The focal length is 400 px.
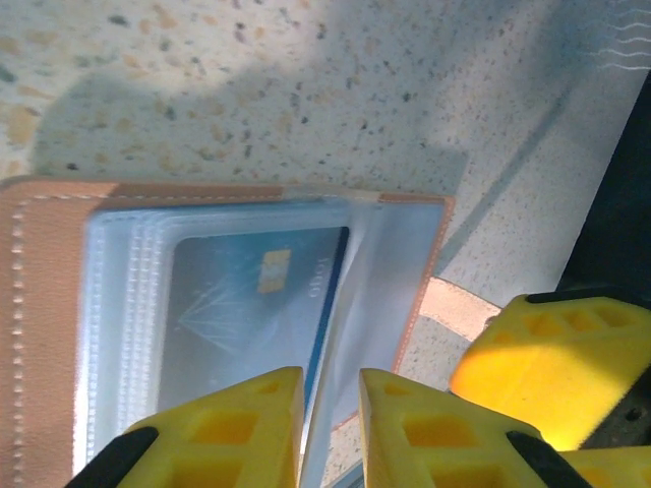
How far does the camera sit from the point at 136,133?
0.074 meters

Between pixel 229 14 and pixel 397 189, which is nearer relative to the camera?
pixel 229 14

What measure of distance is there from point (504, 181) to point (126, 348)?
225 millimetres

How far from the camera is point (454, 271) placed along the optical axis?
230mm

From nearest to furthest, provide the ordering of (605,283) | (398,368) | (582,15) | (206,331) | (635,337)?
(206,331), (635,337), (398,368), (582,15), (605,283)

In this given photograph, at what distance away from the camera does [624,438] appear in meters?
0.129

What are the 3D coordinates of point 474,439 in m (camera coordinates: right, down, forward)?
(0.023, 0.031, 0.061)

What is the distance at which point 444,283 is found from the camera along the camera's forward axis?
0.632 ft

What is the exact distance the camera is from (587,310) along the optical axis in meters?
0.123

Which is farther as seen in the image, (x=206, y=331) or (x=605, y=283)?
(x=605, y=283)

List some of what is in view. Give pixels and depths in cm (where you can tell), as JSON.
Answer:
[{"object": "open card holder", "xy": [40, 306], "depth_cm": 7.2}, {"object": "clear sleeve", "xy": [375, 268]}, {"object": "blue credit card", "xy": [254, 306], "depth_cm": 9.8}]

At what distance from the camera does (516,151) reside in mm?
236

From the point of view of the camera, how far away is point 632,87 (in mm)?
457

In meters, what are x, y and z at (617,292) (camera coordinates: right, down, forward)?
(0.097, 0.016, 0.130)

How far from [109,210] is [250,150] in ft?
0.119

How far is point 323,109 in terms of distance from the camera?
107mm

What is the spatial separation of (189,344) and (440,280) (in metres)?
0.137

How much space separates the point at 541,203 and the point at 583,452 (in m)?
0.291
